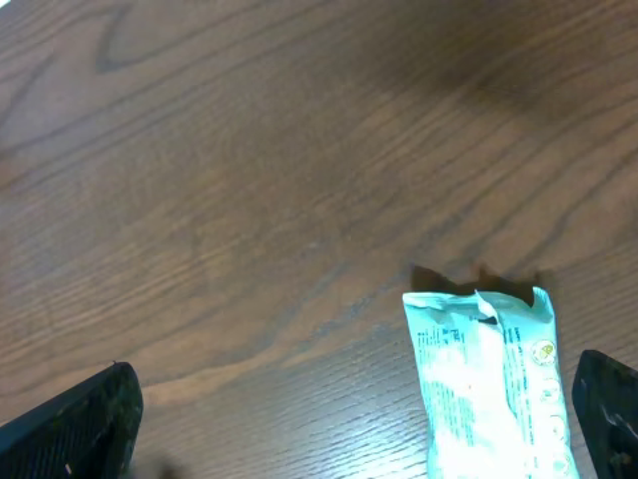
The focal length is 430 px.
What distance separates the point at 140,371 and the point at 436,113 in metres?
0.265

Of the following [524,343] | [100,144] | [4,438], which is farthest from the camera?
[100,144]

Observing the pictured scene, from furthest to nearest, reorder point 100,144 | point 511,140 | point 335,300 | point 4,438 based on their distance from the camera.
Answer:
point 100,144
point 335,300
point 511,140
point 4,438

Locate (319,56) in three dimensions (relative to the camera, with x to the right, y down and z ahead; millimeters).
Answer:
(1, -117, 275)

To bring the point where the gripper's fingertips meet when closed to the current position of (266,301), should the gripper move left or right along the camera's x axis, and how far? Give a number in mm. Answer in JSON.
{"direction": "left", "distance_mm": 39}

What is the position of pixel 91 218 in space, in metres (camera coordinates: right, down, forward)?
(-0.168, -0.015, 0.331)

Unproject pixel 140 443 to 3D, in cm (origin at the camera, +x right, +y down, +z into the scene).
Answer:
(-12.5, 14.4, 31.2)

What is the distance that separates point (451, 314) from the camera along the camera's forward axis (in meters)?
0.227

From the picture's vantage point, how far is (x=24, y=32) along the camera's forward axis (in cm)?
35.7

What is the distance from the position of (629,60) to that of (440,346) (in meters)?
0.183

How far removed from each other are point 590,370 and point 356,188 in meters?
0.193

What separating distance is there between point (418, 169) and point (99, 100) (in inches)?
9.61

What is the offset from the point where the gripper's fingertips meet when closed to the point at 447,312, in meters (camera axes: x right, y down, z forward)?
(0.063, 0.005, 0.134)

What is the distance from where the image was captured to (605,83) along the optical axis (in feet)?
0.725

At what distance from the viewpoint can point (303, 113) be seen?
0.911 feet

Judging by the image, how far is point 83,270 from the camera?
0.332 m

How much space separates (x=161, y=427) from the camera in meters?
0.306

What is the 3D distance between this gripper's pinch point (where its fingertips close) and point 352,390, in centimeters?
17.8

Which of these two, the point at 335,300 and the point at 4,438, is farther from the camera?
the point at 335,300

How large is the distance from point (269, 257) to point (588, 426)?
220 mm

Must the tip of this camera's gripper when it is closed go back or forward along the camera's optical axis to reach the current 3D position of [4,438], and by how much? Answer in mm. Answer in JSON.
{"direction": "back", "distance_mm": 28}

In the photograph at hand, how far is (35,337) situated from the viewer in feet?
1.133

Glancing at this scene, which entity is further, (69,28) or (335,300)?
(69,28)

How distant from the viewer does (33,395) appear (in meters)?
0.344

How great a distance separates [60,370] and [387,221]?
27.2 cm

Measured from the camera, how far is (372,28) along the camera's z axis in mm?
264
